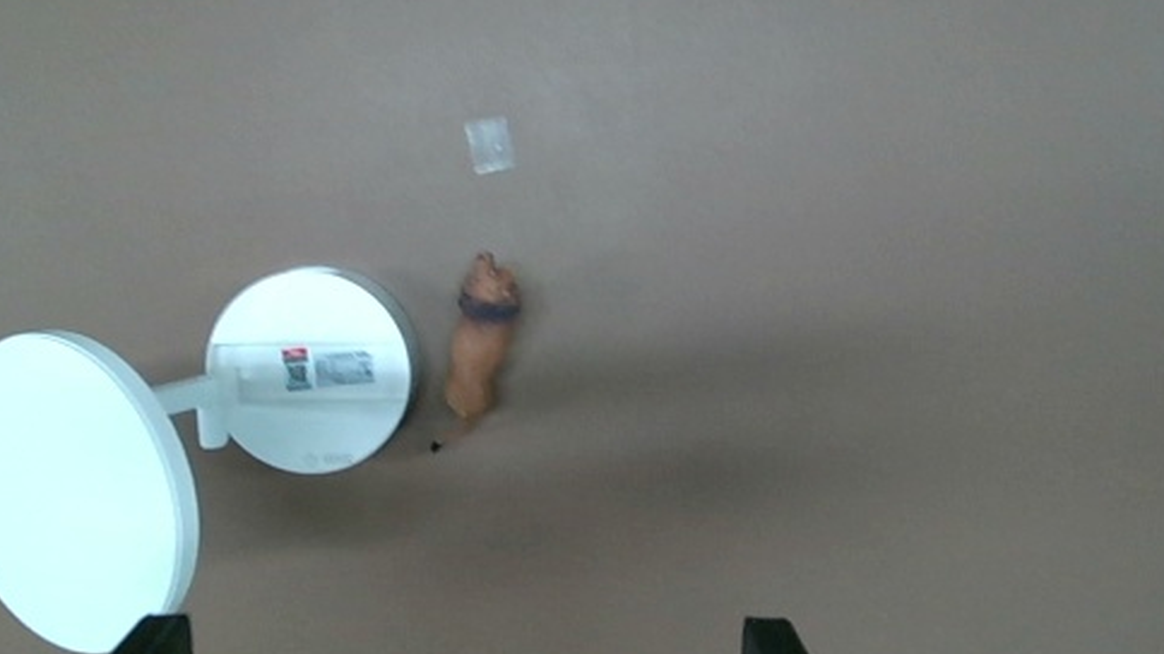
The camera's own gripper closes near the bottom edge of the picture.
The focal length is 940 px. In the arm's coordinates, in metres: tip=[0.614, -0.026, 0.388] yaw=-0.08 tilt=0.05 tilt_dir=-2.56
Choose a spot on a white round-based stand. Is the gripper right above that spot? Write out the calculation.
White round-based stand: at (70, 470)
Spot straight below the gripper: (537, 313)
Gap right in the image ≈ -0.156 m
Gap up in the image ≈ -0.018 m
Image right, in the arm's axes = (cos(yaw), sin(yaw)) = (cos(-0.08), sin(-0.08)) = (0.997, -0.080)
Image up, in the arm's axes = (-sin(yaw), cos(yaw)) = (0.080, 0.997)
Move = gap right · image right + gap up · image up = -0.156 · (0.997, -0.080) + (-0.018) · (0.080, 0.997) = (-0.157, -0.005) m
Target = tip + move = (0.614, -0.026) + (-0.157, -0.005) = (0.457, -0.031) m
Distance to move = √((-0.157)² + (-0.005)²) = 0.157 m
Lined up (within 0.02 m)? 0.157 ≥ 0.02, so no
